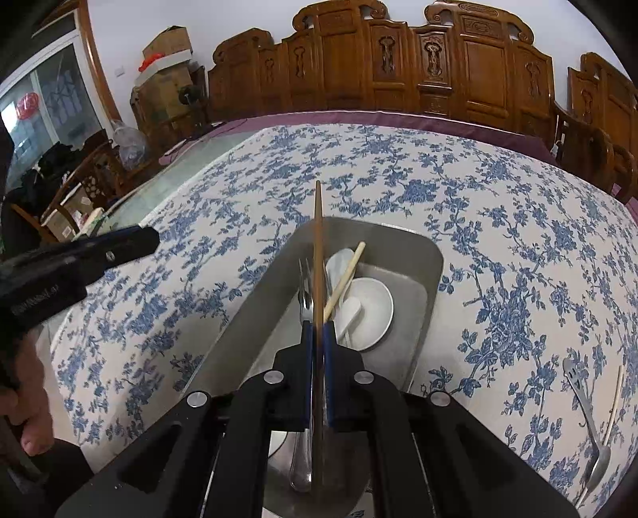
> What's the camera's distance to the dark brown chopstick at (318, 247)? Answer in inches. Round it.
6 in
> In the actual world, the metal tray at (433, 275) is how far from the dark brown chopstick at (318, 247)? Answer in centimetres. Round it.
10 cm
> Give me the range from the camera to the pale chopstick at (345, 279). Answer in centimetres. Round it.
19 cm
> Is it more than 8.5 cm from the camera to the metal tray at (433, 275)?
yes
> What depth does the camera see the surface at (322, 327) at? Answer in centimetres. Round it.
12 cm
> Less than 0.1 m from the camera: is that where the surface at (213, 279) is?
no
